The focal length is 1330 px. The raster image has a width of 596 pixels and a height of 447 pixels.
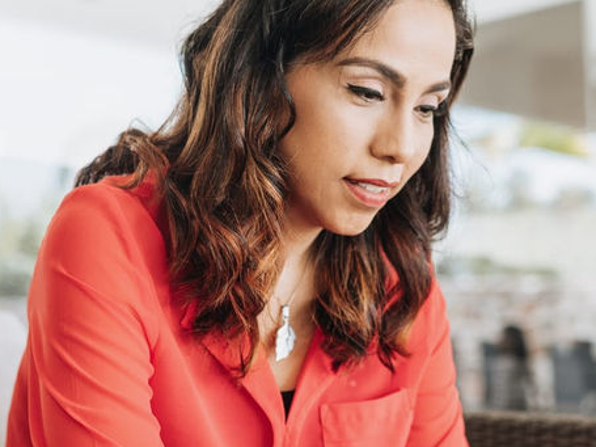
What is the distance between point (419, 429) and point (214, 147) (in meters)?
0.42

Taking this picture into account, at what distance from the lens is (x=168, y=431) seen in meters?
1.30

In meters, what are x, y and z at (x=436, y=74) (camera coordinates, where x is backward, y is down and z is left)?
(-1.32, -0.15, -0.14)

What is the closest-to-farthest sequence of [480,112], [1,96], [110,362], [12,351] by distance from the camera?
1. [110,362]
2. [12,351]
3. [1,96]
4. [480,112]

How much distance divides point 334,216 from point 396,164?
0.08 meters

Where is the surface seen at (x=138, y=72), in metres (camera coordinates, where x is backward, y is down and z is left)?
(-2.58, -0.29, 0.30)

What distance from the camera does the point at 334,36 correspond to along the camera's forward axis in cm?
130

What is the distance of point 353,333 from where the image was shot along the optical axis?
4.74 ft

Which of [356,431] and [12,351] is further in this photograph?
[12,351]

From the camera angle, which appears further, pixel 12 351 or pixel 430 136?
pixel 12 351

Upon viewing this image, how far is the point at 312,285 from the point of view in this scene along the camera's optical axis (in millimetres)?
1491

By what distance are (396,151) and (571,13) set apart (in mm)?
2020

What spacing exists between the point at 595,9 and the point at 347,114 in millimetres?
2086

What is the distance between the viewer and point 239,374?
1.34 metres

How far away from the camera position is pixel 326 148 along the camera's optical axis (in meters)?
1.31

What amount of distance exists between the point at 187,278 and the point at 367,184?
0.20 m

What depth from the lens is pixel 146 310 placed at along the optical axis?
1273 mm

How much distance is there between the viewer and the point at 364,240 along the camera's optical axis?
4.97 ft

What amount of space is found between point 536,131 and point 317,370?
1.83 meters

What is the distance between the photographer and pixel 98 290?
123cm

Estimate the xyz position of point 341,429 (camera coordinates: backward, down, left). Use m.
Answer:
(-1.41, 0.22, -0.05)

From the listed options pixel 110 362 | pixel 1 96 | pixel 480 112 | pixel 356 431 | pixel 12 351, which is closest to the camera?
pixel 110 362

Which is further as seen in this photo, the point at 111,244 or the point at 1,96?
the point at 1,96
